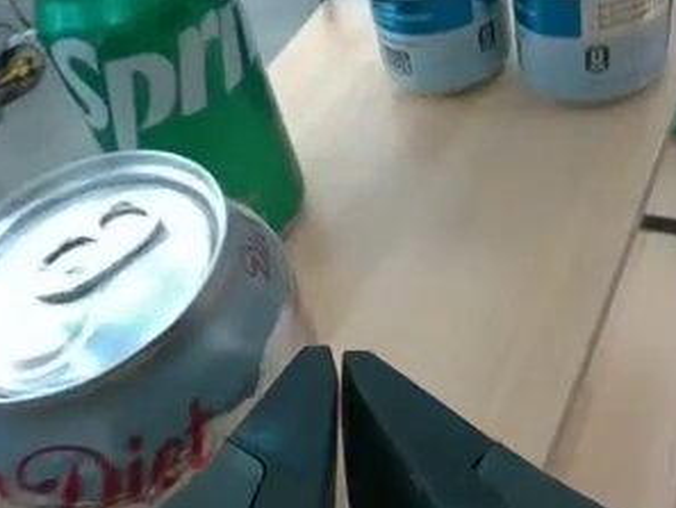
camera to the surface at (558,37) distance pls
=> 28.0 cm.
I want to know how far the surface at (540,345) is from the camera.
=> 23.0 cm.
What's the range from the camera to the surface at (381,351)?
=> 24.1 cm.
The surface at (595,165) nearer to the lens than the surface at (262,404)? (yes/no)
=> No.
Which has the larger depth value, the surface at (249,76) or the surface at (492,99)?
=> The surface at (492,99).
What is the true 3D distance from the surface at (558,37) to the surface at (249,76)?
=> 11.9 cm.
